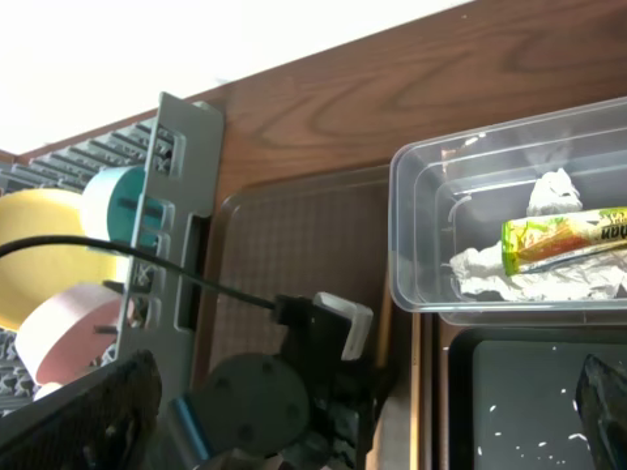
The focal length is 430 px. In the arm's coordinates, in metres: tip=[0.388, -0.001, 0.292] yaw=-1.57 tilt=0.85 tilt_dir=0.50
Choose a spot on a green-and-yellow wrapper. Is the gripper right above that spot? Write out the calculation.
Green-and-yellow wrapper: at (545, 240)
Where the gripper would land: (538, 369)
Gap right in the picture ~ 0.020 m
Gap up in the picture ~ 0.098 m
Picture right, in the arm's axes = (cos(yaw), sin(yaw)) = (cos(-1.57), sin(-1.57)) = (0.001, -1.000)
Picture up, in the arm's axes = (-sin(yaw), cos(yaw)) = (1.000, 0.001)
Move = gap right * picture right + gap up * picture up = 0.020 * (0.001, -1.000) + 0.098 * (1.000, 0.001) = (0.098, -0.020) m
Target = tip + move = (0.388, -0.001) + (0.098, -0.020) = (0.486, -0.021) m
Distance to move = sqrt(0.098**2 + (-0.020)**2) = 0.100 m
Lined up (within 0.02 m)? 0.100 >= 0.02, so no
